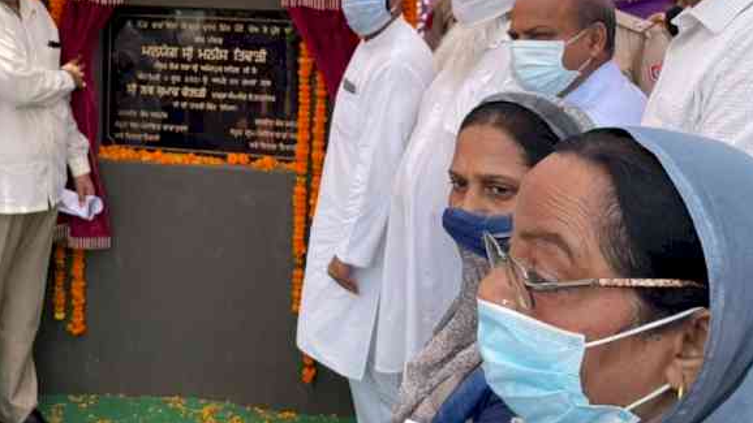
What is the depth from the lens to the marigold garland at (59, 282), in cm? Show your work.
Edges: (59, 243), (58, 320)
Real span across the view: about 35.1 cm
Apparent span = sqrt((59 - 58)^2 + (320 - 243)^2) = 77 px
Focal length: about 850 px
Depth = focal length * real span / apparent span = 850 * 35.1 / 77 = 387.5 cm
